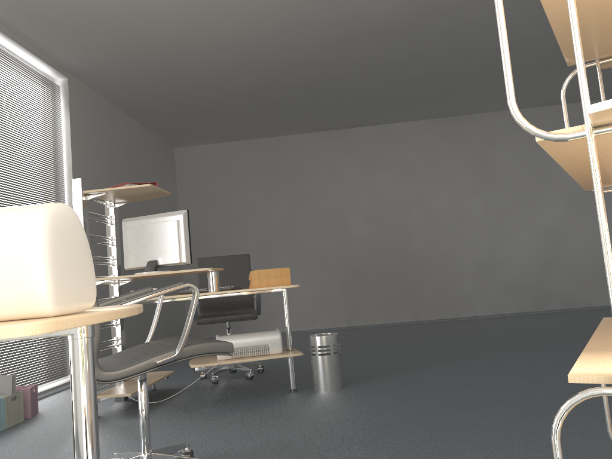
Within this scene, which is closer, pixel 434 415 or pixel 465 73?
pixel 434 415

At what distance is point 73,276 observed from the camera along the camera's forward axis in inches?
29.6

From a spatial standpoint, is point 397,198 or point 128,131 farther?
point 397,198

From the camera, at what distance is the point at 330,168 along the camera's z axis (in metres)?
8.03

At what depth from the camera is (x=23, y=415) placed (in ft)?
11.4

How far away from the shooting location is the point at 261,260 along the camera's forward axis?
7997 millimetres

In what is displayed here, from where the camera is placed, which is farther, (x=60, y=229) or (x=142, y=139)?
(x=142, y=139)

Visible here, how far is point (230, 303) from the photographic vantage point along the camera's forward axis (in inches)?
186

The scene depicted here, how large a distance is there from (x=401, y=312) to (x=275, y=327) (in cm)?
187

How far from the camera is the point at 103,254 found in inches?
219

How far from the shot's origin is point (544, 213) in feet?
25.2

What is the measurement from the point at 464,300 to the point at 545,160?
7.79ft

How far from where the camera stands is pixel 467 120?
311 inches

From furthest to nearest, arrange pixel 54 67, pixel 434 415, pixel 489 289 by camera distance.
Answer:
pixel 489 289
pixel 54 67
pixel 434 415

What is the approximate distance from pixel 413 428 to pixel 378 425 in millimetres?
189

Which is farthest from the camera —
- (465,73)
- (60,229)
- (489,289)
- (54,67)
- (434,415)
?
(489,289)

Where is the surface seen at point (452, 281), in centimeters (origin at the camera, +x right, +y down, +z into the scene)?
(214, 75, 771)

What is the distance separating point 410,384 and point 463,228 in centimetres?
464

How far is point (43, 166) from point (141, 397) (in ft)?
11.0

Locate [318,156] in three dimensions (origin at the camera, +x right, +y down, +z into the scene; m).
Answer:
(0.20, -1.11, 8.05)

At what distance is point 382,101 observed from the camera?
6.93 metres

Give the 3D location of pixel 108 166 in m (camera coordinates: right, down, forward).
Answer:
(-2.20, -0.70, 5.90)

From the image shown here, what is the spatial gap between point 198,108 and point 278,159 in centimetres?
184
